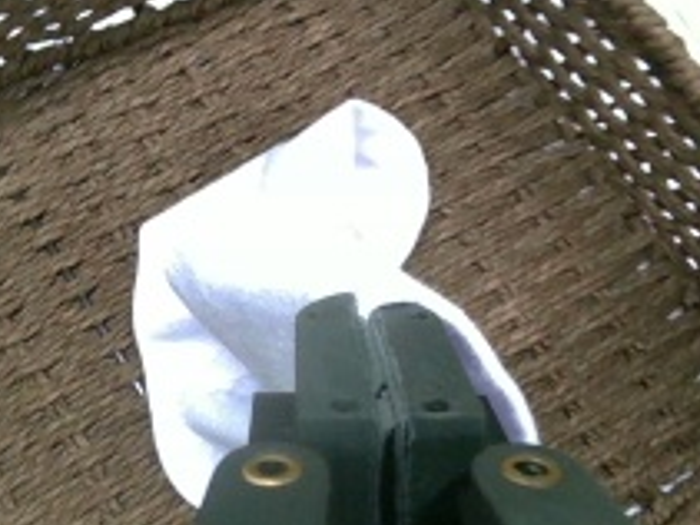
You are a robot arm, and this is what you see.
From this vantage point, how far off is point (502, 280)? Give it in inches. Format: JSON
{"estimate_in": 10}
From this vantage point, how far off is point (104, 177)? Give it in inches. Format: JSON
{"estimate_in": 10}
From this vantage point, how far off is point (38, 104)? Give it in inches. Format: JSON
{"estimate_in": 10}
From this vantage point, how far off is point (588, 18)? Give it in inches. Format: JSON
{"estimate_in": 10}
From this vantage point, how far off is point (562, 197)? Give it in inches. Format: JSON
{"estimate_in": 11}
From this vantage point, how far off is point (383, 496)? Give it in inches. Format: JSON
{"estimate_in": 3}
